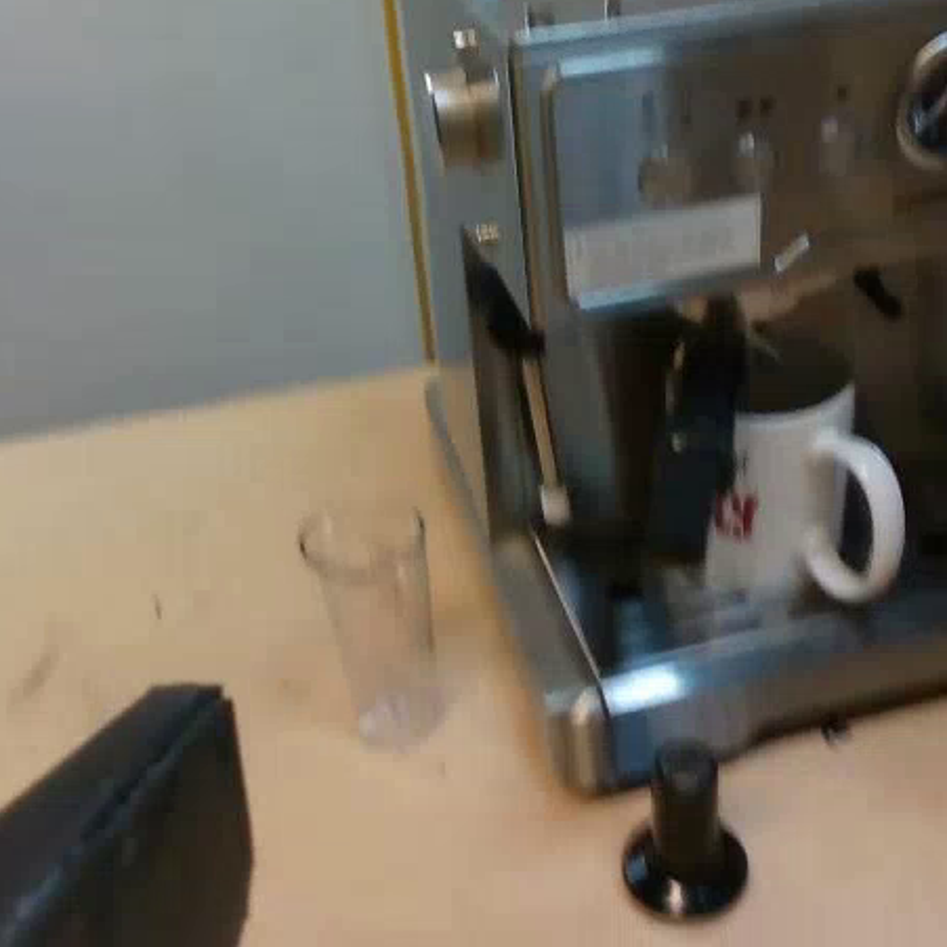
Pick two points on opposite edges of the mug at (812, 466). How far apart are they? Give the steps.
True size ≈ 10.3 cm
Opposite edges: (801, 584), (824, 348)
Size in pixels = sqrt((824 - 801)^2 + (584 - 348)^2) = 237 px
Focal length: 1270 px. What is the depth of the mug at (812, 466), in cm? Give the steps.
Depth = focal length * true size / size in pixels = 1270 * 10.3 / 237 = 55.2 cm
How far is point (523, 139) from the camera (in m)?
0.390
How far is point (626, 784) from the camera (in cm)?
53.5
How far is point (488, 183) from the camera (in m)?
0.447
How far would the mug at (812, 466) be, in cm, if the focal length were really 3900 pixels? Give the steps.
Depth = focal length * true size / size in pixels = 3900 * 10.3 / 237 = 169.5 cm
